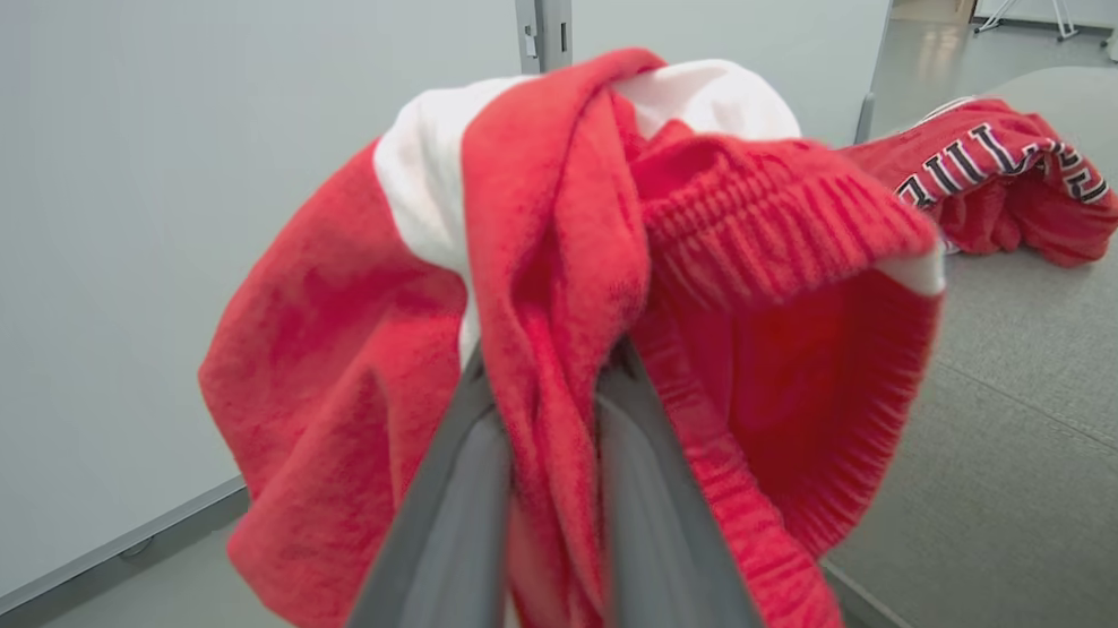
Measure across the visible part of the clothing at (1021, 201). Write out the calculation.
Physical span ≈ 15.2 cm
Opposite edges: (923, 121), (1092, 260)
Apparent span = √((1092 − 923)² + (260 − 121)²) = 219 px
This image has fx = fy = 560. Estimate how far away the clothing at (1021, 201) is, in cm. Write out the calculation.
Distance = focal length × physical span / apparent span = 560 × 15.2 / 219 = 38.9 cm
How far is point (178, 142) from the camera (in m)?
0.476
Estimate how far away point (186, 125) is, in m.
0.475
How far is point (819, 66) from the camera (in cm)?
109.6
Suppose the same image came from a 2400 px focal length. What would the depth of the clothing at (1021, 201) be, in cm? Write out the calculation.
Distance = focal length × physical span / apparent span = 2400 × 15.2 / 219 = 166.6 cm
